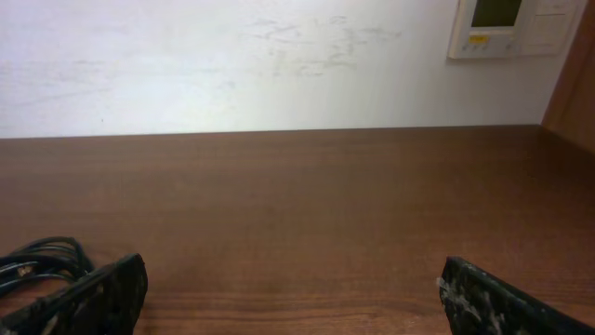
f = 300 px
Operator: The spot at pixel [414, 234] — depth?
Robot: That's 0.354 meters.
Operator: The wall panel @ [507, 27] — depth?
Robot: That's 0.537 meters.
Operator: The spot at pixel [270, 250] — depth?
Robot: That's 0.335 meters.
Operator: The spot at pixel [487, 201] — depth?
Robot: That's 0.409 meters.
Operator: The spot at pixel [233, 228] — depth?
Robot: That's 0.368 meters.
